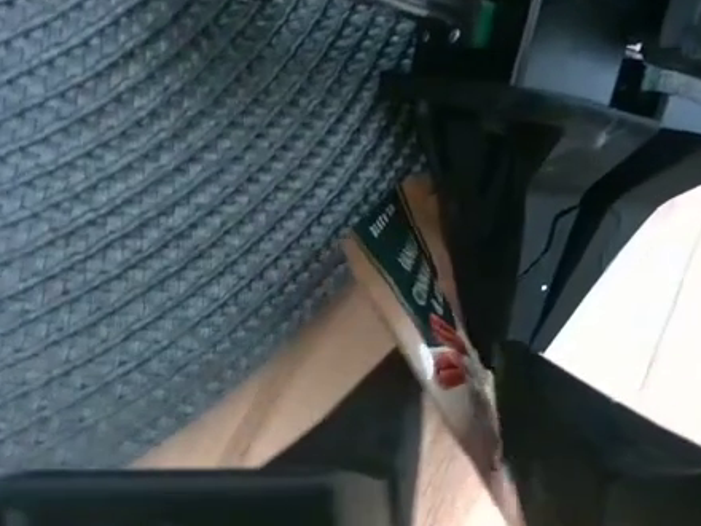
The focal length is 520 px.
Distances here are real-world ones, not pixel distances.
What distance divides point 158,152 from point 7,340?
46mm

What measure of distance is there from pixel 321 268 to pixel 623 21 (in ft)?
0.27

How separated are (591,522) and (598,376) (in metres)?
0.11

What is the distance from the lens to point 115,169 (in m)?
0.11

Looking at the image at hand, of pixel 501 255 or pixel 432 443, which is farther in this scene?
pixel 432 443

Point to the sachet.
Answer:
(416, 292)

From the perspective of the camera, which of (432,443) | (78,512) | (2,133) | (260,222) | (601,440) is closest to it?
(78,512)

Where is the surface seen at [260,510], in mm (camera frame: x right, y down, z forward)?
(-6, 17, 37)

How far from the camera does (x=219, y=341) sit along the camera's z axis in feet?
0.40

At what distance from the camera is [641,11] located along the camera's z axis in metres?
0.09

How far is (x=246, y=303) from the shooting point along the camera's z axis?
0.405ft

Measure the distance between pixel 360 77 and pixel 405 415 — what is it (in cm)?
8.9

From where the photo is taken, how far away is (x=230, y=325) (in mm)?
122

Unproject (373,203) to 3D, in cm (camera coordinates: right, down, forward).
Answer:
(0.6, -1.5, 13.3)

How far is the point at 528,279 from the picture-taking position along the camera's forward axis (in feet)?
0.38

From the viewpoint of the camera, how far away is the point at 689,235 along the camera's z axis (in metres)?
0.18

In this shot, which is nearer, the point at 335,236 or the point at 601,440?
the point at 601,440

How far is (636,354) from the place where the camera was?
6.54 inches
